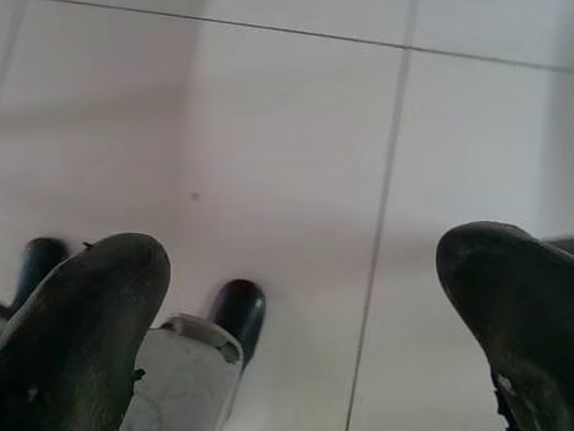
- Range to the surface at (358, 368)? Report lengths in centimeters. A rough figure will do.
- 63 cm
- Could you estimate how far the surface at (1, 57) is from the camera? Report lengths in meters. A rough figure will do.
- 0.70 m
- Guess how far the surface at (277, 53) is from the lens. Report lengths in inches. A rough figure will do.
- 27 in
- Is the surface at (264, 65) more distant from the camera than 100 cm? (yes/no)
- No
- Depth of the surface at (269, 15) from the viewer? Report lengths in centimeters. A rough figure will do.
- 68 cm
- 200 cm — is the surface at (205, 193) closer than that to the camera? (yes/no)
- Yes
